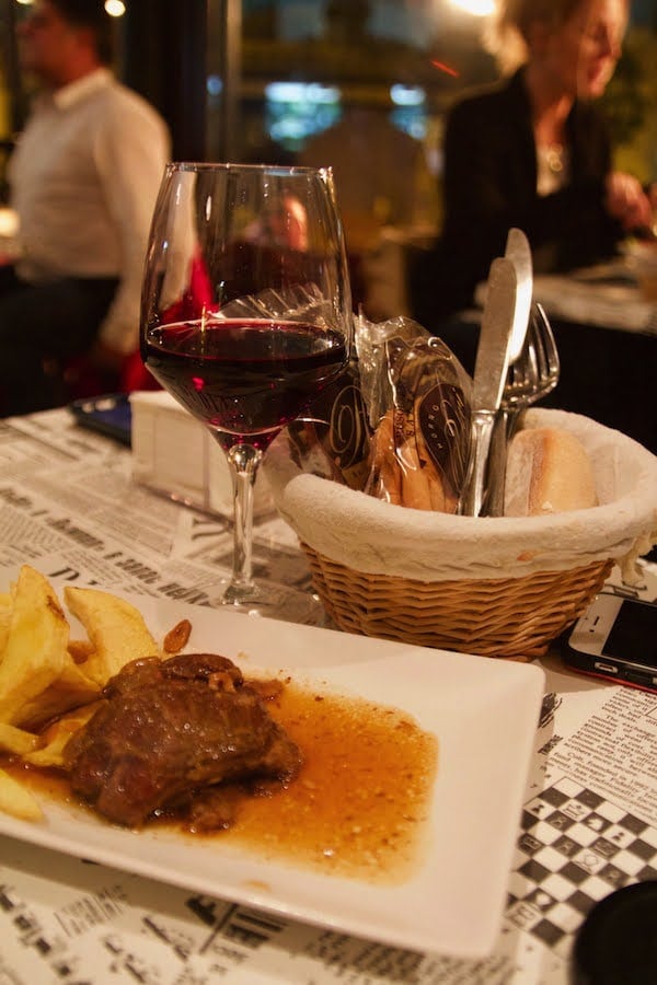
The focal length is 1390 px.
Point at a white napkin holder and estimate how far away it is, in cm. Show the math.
Location: (183, 458)
Edge pixels: (130, 406), (258, 516)
Span in the image = √((258 - 130)² + (516 - 406)²) = 169 px
Actual span ≈ 9.8 cm
Distance = focal length · actual span / span in the image = 1390 · 9.8 / 169 = 80.6 cm
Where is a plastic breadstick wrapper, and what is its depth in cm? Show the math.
Location: (416, 416)
Edge pixels: (403, 320), (429, 508)
Span in the image = √((429 - 403)² + (508 - 320)²) = 190 px
Actual span ≈ 8.9 cm
Distance = focal length · actual span / span in the image = 1390 · 8.9 / 190 = 65.1 cm
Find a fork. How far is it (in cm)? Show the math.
Location: (519, 398)
Edge pixels: (484, 512), (543, 309)
Span in the image = √((543 - 484)² + (512 - 309)²) = 211 px
Actual span ≈ 11.3 cm
Distance = focal length · actual span / span in the image = 1390 · 11.3 / 211 = 74.4 cm
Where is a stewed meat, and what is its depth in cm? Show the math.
Location: (174, 737)
Edge pixels: (67, 767), (268, 713)
Span in the image = √((268 - 67)² + (767 - 713)²) = 208 px
Actual span ≈ 7.9 cm
Distance = focal length · actual span / span in the image = 1390 · 7.9 / 208 = 52.8 cm
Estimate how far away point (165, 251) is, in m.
0.63
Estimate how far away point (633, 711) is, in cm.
62.0
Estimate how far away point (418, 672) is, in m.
0.59
